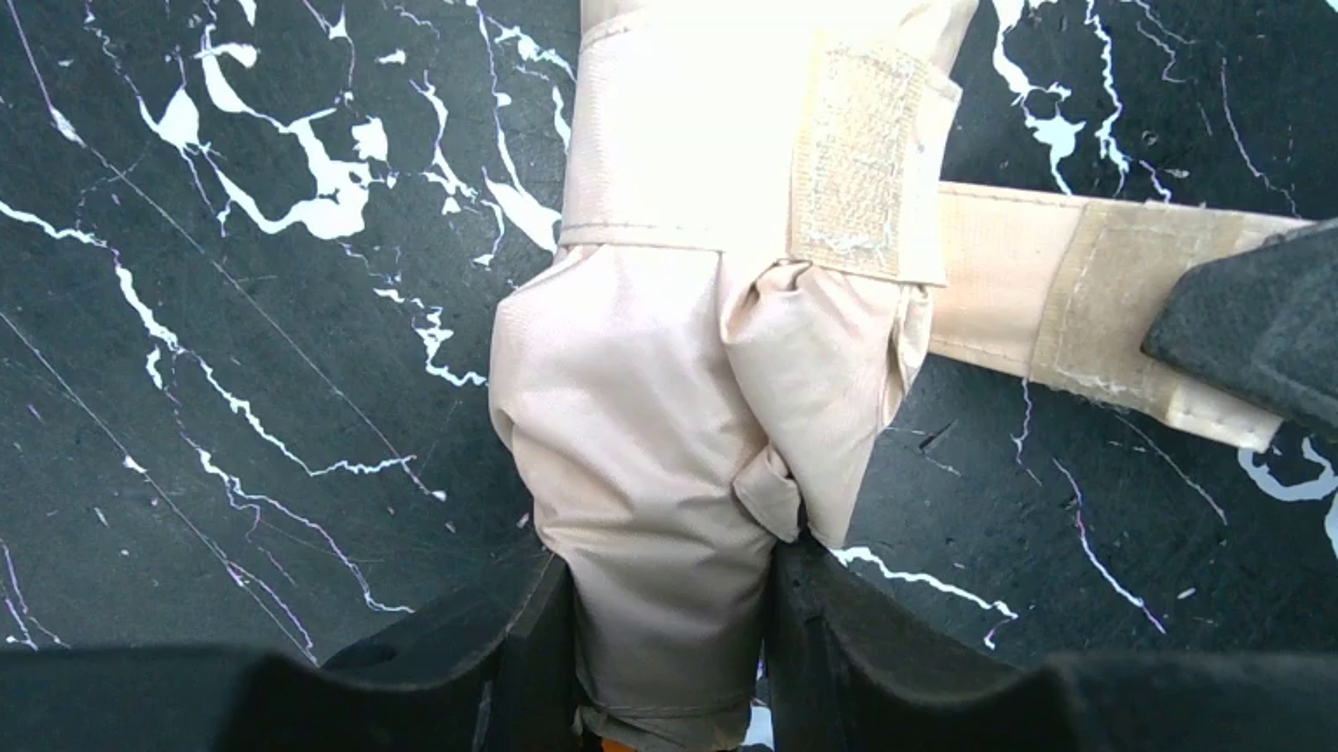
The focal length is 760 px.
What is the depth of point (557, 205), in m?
0.147
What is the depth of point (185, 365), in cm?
14.5
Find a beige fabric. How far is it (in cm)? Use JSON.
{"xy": [1068, 266], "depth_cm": 10.7}
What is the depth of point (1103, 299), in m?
0.105
